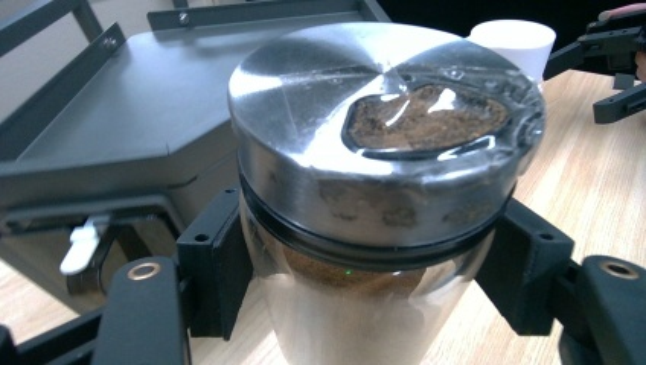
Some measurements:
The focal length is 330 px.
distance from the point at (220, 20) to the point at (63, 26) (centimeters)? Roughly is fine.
131 centimetres.
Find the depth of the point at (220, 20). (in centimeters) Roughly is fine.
34 centimetres.
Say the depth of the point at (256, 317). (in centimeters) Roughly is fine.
21 centimetres.
